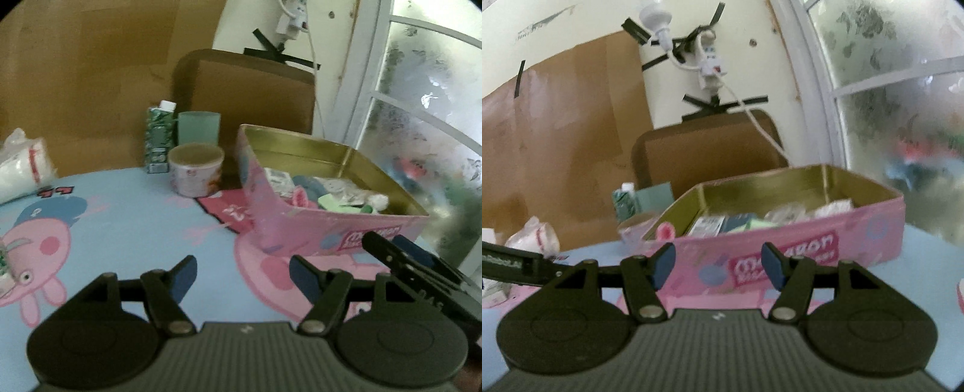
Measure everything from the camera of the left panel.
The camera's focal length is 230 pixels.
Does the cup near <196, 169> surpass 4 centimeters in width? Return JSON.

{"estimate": true}

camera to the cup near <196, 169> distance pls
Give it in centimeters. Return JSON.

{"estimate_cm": 29.5}

